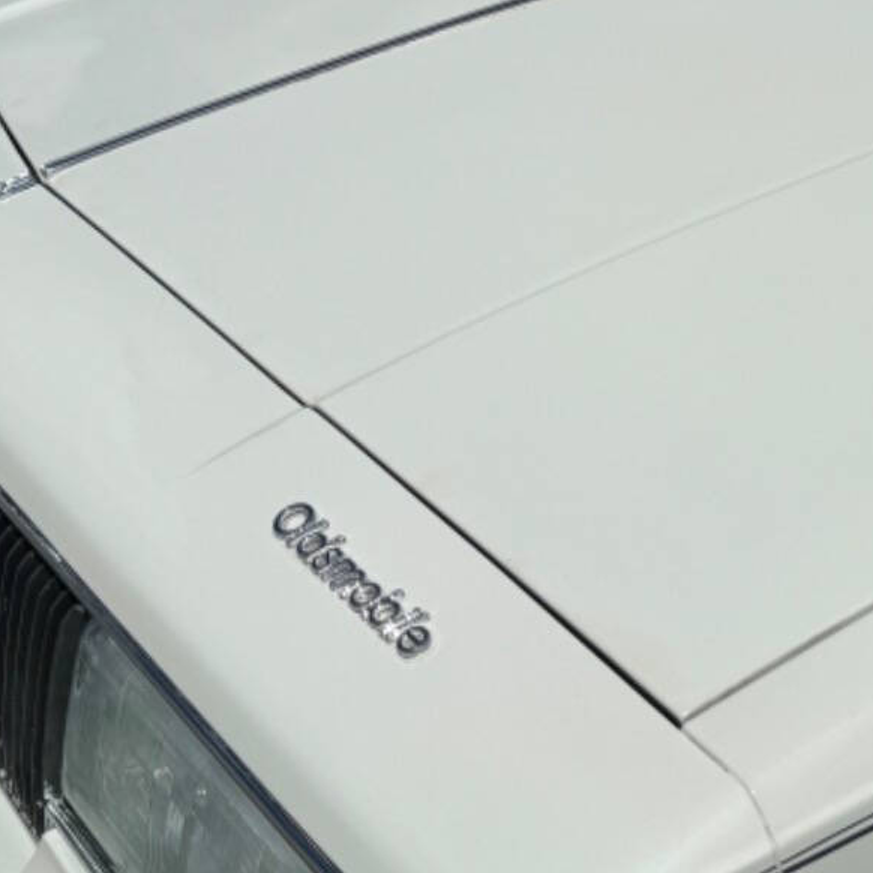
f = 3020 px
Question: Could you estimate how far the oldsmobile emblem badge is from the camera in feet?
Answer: 5.6ft

